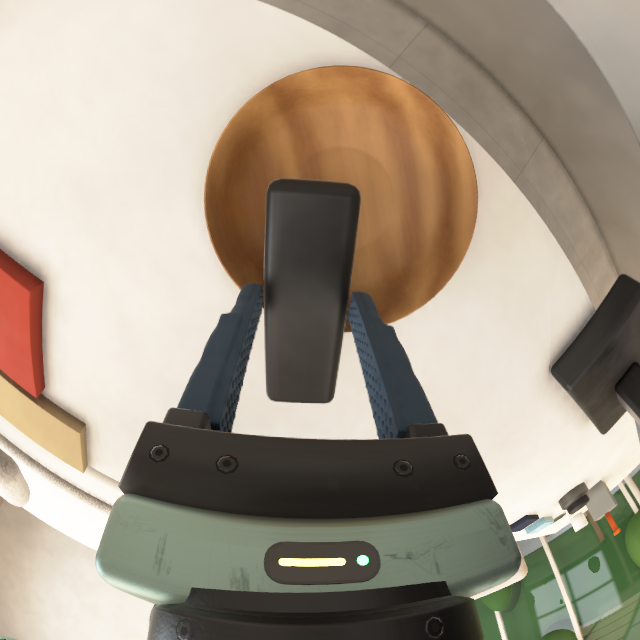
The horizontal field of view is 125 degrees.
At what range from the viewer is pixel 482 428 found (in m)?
0.354

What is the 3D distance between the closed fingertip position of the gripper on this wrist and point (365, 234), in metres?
0.084

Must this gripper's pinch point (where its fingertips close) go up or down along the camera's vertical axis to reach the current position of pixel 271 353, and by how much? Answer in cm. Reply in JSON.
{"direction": "down", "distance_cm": 3.2}

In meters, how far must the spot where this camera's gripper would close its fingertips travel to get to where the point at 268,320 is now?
0.025

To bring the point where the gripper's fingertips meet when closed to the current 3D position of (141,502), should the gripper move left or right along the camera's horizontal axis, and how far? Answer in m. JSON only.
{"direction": "left", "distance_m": 0.025}

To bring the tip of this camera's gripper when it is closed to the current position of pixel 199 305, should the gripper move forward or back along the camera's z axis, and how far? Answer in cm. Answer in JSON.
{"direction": "forward", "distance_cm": 7.8}

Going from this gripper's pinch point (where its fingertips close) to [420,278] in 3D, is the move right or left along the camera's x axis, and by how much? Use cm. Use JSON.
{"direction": "right", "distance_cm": 8.3}

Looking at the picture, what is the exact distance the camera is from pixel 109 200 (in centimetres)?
19.3

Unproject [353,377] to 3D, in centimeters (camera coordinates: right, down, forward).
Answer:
(3.4, 5.8, 29.1)

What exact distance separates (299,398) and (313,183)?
0.455ft

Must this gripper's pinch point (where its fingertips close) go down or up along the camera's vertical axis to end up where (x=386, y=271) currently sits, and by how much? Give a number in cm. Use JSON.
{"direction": "up", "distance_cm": 2.7}

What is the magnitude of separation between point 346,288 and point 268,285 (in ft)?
0.143

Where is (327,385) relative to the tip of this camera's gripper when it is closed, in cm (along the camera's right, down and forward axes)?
(1.3, 5.5, 2.7)

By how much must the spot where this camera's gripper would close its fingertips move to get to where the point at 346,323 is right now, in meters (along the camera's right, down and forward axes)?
(0.027, 0.014, 0.047)

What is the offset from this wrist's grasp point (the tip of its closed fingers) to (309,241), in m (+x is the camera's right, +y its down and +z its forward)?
(0.002, -0.030, -0.020)

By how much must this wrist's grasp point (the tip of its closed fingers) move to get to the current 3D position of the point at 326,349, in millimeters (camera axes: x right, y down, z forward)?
(12, 29, 13)

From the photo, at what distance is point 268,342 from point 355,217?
9.0cm

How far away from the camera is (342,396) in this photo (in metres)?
0.303

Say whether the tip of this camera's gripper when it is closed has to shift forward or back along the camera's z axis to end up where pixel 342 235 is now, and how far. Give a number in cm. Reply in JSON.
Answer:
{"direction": "back", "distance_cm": 2.0}

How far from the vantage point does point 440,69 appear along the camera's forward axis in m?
0.654
